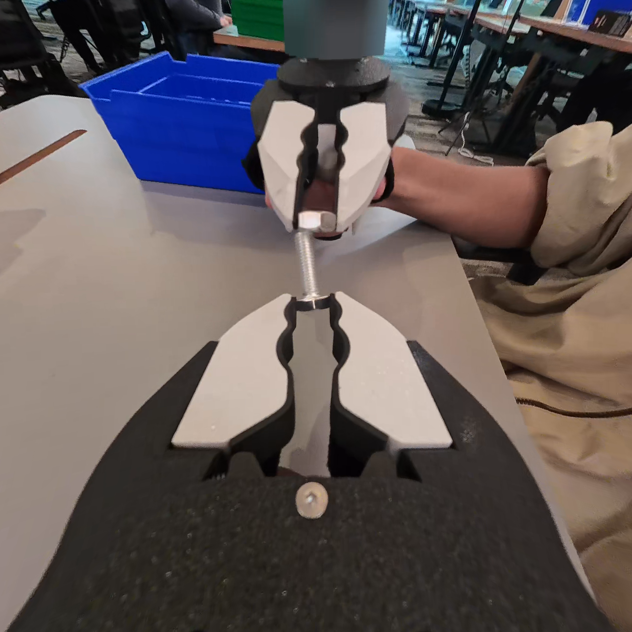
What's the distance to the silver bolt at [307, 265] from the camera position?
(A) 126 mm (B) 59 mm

A

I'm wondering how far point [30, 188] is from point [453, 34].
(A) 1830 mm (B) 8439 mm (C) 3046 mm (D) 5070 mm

D

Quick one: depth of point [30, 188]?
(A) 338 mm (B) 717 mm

A

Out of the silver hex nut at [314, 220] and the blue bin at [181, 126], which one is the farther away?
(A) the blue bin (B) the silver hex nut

A

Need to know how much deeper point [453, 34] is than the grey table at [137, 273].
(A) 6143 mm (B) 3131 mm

B

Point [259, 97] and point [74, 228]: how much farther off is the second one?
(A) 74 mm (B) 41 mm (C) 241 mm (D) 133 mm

D

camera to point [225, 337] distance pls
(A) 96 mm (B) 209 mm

A

